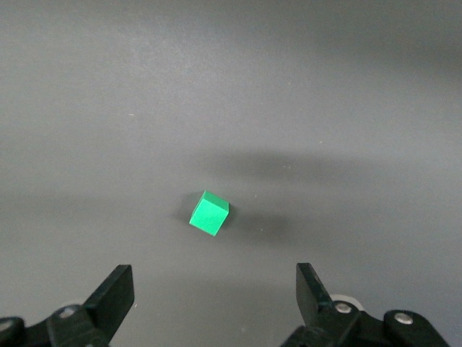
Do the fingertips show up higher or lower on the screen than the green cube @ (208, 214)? lower
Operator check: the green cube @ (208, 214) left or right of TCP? left
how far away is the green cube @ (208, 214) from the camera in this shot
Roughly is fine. 0.33 meters
